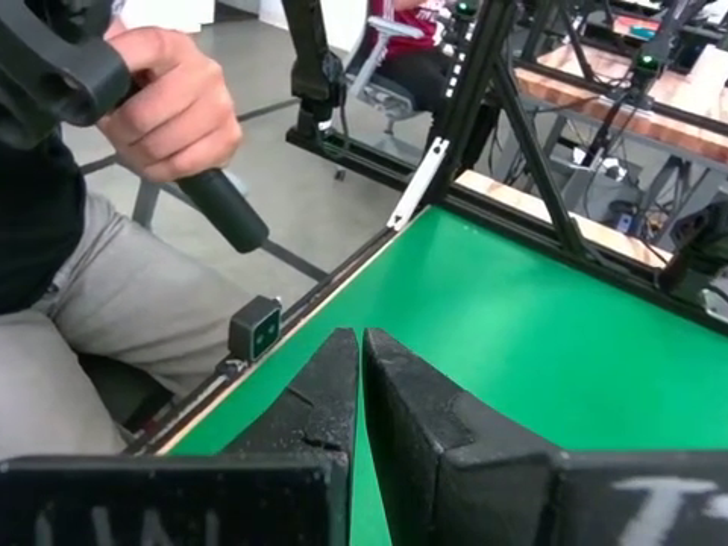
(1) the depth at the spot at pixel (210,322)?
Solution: 74.8 cm
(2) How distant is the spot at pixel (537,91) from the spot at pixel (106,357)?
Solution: 158.2 cm
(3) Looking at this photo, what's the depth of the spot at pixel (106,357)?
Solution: 74.0 cm
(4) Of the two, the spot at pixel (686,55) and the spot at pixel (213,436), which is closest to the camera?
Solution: the spot at pixel (213,436)
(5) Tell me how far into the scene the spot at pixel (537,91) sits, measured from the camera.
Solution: 173.1 cm
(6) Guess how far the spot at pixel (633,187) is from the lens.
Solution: 288.2 cm
